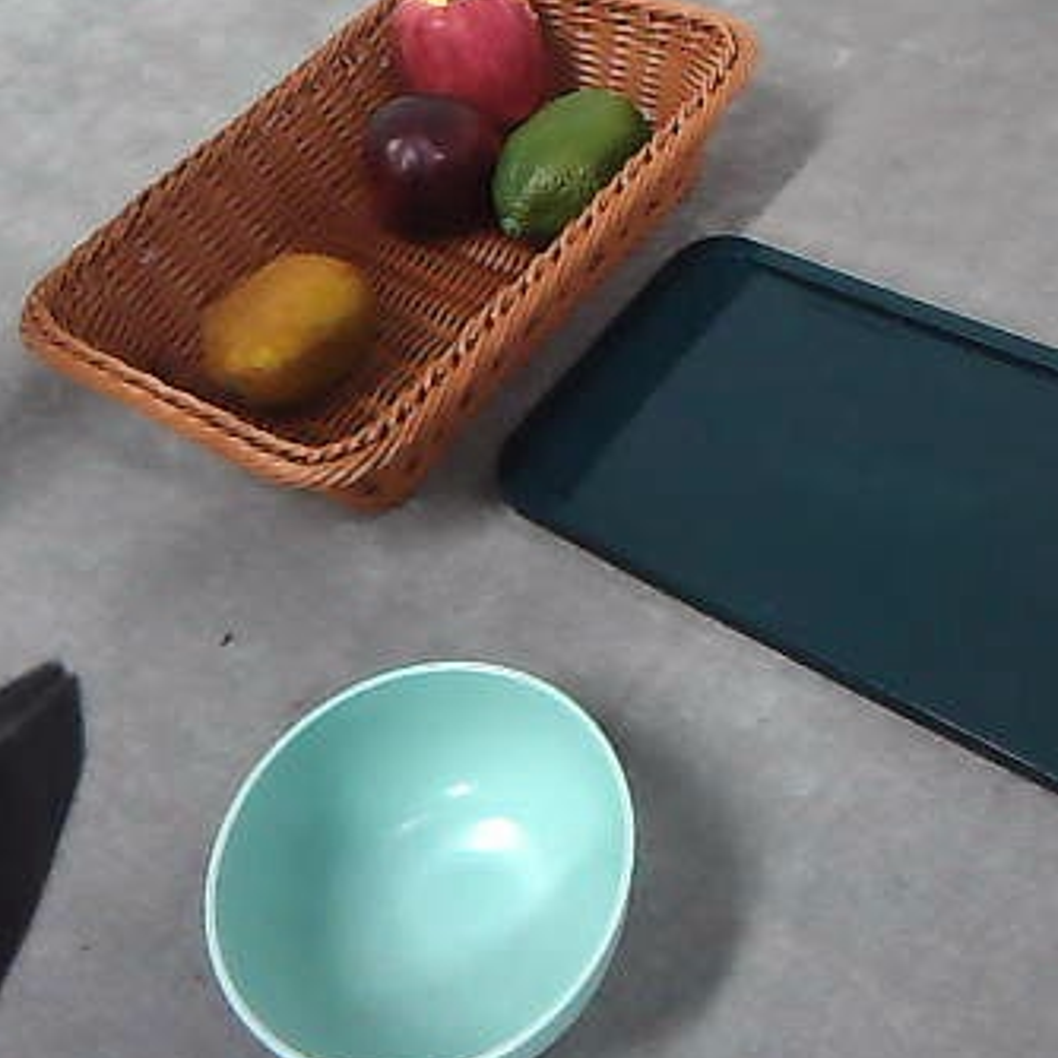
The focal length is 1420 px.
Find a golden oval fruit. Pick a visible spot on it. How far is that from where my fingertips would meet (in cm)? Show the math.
Where the fingertips would meet: at (616, 706), depth ≈ 12.3 cm
Golden oval fruit: at (289, 324), depth ≈ 55.4 cm
Ahead = object depth − fingertip depth = 55.4 − 12.3 = 43.1 cm
Right of the fingertips ≈ -12.3 cm
Down from the fingertips ≈ -4.5 cm
Total distance = √(ahead² + right² + down²) = √(43.1² + (-12.3)² + (-4.5)²) = 45.0 cm
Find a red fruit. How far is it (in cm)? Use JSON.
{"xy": [470, 36], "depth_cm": 63.6}
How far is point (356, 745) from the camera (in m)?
0.44
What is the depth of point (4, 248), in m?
0.70
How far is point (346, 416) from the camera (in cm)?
57.3
